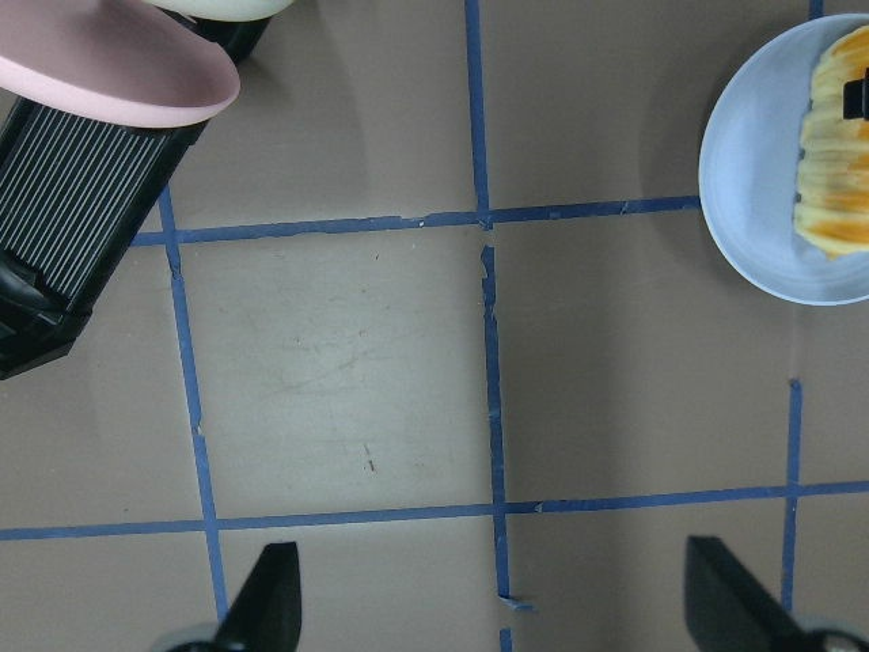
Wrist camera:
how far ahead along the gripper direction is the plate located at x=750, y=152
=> 32.5 cm
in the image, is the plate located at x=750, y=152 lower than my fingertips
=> no
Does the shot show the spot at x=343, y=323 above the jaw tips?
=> yes
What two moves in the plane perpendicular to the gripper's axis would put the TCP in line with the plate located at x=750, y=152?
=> right: 21.5 cm, up: 15.2 cm
